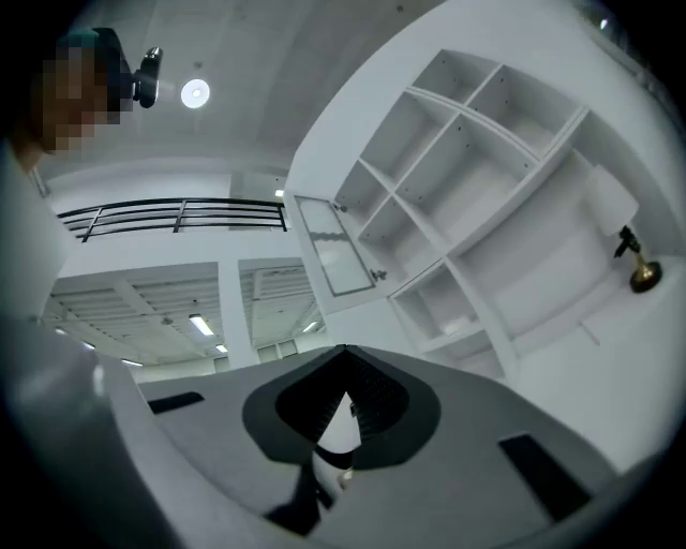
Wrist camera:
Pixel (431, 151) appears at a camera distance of 0.46 meters.
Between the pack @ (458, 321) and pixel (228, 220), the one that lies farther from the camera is pixel (228, 220).
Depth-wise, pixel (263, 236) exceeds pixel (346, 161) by 0.75 meters.
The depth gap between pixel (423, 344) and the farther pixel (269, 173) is 2.58 meters.
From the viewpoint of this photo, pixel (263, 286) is 2.49 meters away.
